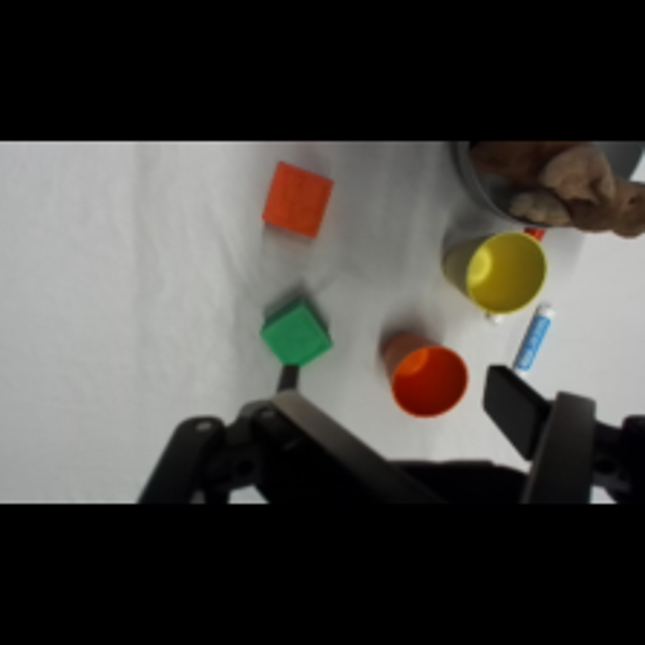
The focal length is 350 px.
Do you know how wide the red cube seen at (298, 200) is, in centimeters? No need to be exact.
5 centimeters
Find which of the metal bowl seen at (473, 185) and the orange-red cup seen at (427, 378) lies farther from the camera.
the orange-red cup
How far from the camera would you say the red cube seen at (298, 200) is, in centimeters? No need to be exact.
33 centimeters
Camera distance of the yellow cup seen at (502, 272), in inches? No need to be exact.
16 inches
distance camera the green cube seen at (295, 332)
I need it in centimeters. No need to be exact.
36 centimeters
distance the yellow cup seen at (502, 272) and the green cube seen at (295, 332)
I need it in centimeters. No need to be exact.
24 centimeters
